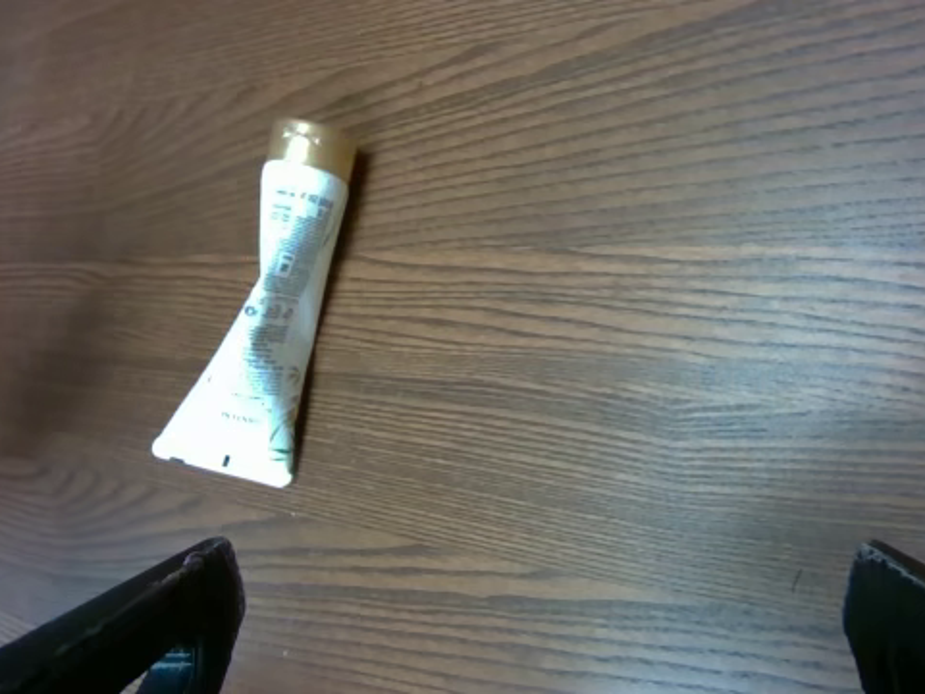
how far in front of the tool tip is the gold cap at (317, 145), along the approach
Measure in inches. Looks like 11.3 inches.
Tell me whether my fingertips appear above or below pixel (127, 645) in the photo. The fingertips appear above pixel (127, 645) in the photo.
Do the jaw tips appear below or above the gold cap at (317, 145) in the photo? In the photo, the jaw tips are below the gold cap at (317, 145).
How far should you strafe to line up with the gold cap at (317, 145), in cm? 12.5 centimetres to the left or so.
